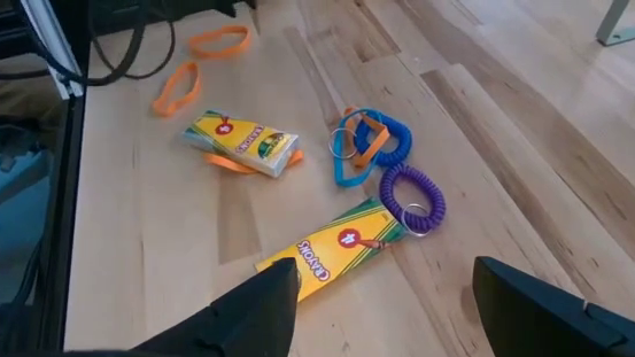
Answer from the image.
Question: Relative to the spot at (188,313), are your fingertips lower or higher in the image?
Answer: Higher.

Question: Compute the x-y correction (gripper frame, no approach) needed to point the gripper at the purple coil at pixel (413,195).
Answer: 1.2in right, then 1.4in down.

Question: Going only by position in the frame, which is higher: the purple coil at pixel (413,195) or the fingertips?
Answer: The purple coil at pixel (413,195).

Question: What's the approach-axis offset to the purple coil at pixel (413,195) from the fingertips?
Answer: 6.6in.

